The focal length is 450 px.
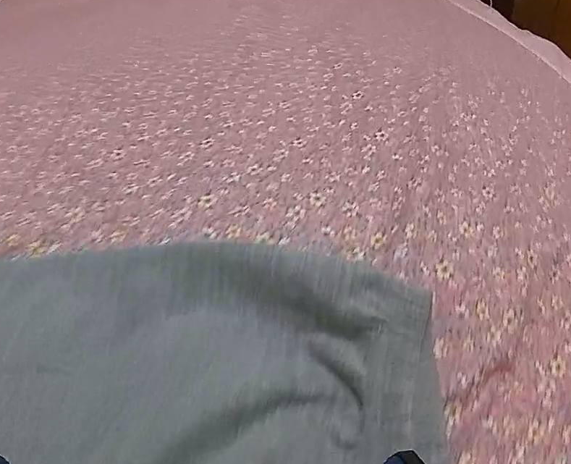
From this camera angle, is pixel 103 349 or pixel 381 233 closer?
pixel 103 349

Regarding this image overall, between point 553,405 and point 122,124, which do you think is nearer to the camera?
point 553,405

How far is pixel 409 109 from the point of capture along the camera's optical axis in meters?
0.388

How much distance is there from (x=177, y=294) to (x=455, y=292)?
15.2 cm

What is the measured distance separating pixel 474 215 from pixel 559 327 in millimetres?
94

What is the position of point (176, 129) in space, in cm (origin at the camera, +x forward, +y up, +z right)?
(34.1, 8.3, -8.3)

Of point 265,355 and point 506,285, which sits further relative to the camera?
point 506,285

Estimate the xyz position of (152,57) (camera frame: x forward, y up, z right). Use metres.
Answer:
(0.468, 0.205, -0.141)

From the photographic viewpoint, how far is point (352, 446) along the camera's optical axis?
16.9 cm

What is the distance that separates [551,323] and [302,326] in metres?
0.151

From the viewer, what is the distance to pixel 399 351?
0.189 meters

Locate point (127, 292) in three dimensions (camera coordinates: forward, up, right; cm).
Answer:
(22.1, -3.1, -8.2)

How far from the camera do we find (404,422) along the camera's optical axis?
168mm

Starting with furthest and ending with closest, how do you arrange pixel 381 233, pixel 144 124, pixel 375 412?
1. pixel 144 124
2. pixel 381 233
3. pixel 375 412

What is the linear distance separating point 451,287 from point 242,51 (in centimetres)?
36.3

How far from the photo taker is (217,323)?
213 mm

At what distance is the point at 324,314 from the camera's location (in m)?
0.202

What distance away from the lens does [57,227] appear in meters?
0.255

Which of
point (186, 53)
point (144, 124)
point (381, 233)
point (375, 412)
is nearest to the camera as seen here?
point (375, 412)

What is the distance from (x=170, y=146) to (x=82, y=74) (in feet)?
0.694

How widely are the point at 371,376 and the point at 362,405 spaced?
1.3 cm

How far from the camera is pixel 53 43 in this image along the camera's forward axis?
1.832 feet

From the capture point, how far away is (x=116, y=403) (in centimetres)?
17.6
